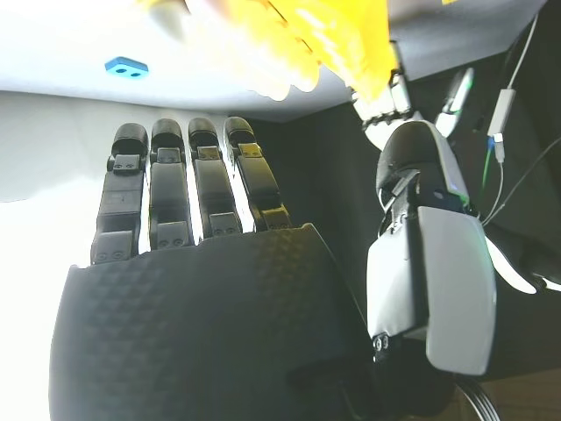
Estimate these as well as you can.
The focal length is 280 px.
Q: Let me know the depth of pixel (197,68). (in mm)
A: 457 millimetres
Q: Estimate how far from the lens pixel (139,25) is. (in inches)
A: 12.2 inches
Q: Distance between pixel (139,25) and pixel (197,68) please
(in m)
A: 0.151 metres
